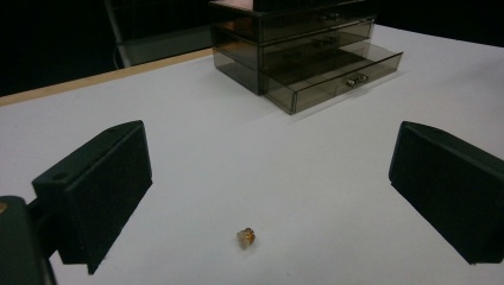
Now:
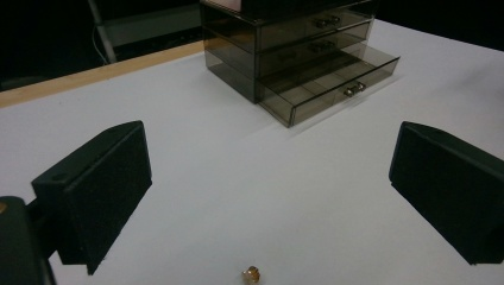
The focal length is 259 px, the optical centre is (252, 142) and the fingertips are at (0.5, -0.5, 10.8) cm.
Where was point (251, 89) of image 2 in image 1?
[255, 81]
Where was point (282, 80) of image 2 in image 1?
[286, 73]
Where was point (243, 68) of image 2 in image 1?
[247, 61]
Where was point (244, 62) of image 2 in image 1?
[249, 56]
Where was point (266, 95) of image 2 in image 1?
[270, 87]
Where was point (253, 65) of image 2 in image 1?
[257, 56]
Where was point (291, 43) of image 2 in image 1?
[294, 36]
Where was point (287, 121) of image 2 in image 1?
[289, 109]
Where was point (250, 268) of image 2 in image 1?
[245, 229]
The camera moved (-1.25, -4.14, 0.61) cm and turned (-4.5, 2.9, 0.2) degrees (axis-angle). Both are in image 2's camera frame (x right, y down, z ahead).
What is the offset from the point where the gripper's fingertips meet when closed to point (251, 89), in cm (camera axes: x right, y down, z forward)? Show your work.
In image 1: (255, 81)
Lens distortion: small
Without the rotation = (255, 81) rotated by (4.5, -2.9, -0.2) degrees = (242, 59)
Parallax in y = 59 - 89 = -30 px
Pixels from centre = 59 - 142 = -83 px
Depth = (focal length × move down - pixels from centre × move ahead) / parallax = (259 × (-4.14) - (-83) × 0.61) / (-30) = (-1072.26 - (-50.63)) / (-30) = -1021.63 / (-30) = 34.1 cm
Right of the camera = (x - centre x) × depth / focal length = (251 - 252) × 34.1 / 259 = -0.1 cm
Down from the camera = (y - centre y) × depth / focal length = (89 - 142) × 34.1 / 259 = -7.0 cm
From the fingertips = (right, down, depth) - fingertips = (-0.1, -7.0, 34.1) - (0.5, -0.5, 10.8) = (-0.6, -6.5, 23.3) cm
If I closed now, would that point be between the fingertips? no
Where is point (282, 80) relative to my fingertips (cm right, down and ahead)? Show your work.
In image 1: (286, 73)
Lens distortion: small
Without the rotation = (286, 73) rotated by (4.5, -2.9, -0.2) degrees = (273, 51)
Parallax in y = 51 - 80 = -29 px
Pixels from centre = 51 - 142 = -91 px
Depth = (focal length × move down - pixels from centre × move ahead) / parallax = (259 × (-4.14) - (-91) × 0.61) / (-29) = (-1072.26 - (-55.51)) / (-29) = -1016.75 / (-29) = 35.1 cm
Right of the camera = (x - centre x) × depth / focal length = (282 - 252) × 35.1 / 259 = 4.1 cm
Down from the camera = (y - centre y) × depth / focal length = (80 - 142) × 35.1 / 259 = -8.4 cm
From the fingertips = (right, down, depth) - fingertips = (4.1, -8.4, 35.1) - (0.5, -0.5, 10.8) = (3.6, -7.9, 24.3) cm
If I closed now, would that point be between the fingertips? no
